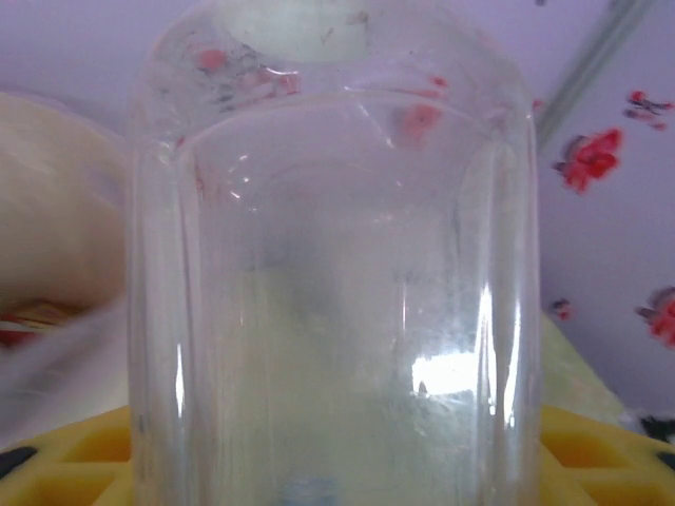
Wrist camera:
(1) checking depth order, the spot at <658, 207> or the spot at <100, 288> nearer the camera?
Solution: the spot at <100, 288>
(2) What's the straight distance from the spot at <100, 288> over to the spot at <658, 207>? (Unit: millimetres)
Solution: 736 mm
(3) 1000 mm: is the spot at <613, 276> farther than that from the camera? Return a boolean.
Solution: false
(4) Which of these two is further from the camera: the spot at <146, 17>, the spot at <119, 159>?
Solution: the spot at <146, 17>
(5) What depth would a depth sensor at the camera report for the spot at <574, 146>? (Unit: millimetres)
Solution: 696 mm
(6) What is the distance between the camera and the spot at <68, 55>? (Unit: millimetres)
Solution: 335 mm
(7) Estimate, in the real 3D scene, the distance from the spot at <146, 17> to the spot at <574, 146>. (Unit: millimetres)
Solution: 663 mm
